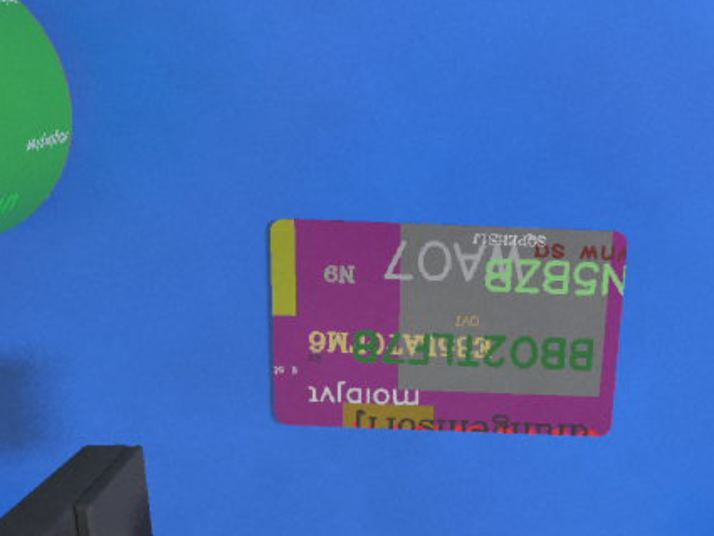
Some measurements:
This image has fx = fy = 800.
Comparing how far the surface at (595, 74) and the surface at (105, 397) are from the camera, the farther is the surface at (105, 397).
In this image, the surface at (147, 442) is behind the surface at (693, 227) by roughly 35mm.
The card seen at (446, 326) is at a depth of 198mm.
For the surface at (205, 514) versus the surface at (652, 4), closer to the camera is the surface at (652, 4).
